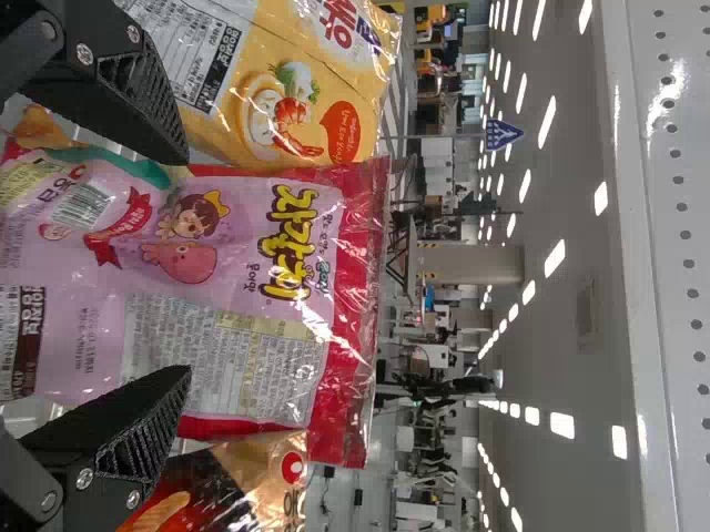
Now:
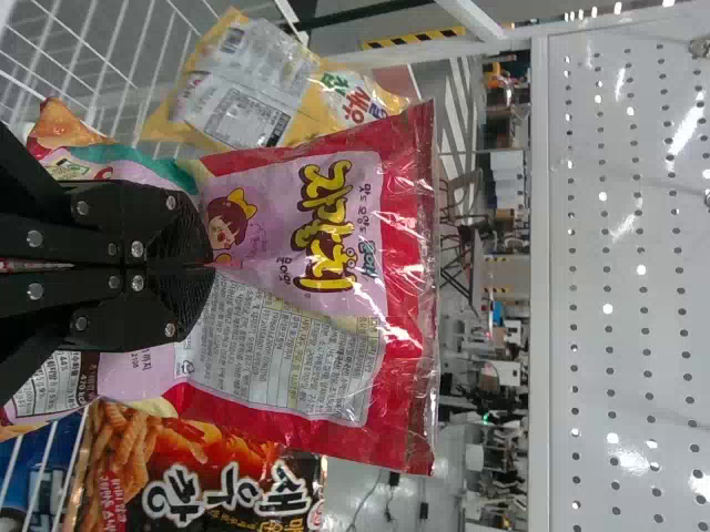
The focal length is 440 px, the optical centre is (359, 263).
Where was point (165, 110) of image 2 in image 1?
out of view
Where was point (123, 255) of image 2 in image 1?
moved
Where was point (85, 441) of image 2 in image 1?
out of view
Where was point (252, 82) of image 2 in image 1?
out of view
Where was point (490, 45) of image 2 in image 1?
out of view
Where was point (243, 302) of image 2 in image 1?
moved
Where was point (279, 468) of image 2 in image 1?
out of view
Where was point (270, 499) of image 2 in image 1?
out of view
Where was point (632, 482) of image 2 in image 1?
out of view
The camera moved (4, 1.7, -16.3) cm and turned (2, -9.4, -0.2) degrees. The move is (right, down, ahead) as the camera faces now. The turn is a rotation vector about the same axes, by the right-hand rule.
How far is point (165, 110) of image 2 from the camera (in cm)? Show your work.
In image 1: out of view, so can't triangulate
Depth: about 41.5 cm
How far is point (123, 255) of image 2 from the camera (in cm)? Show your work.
In image 1: it moved, so can't triangulate
Depth: about 12.2 cm
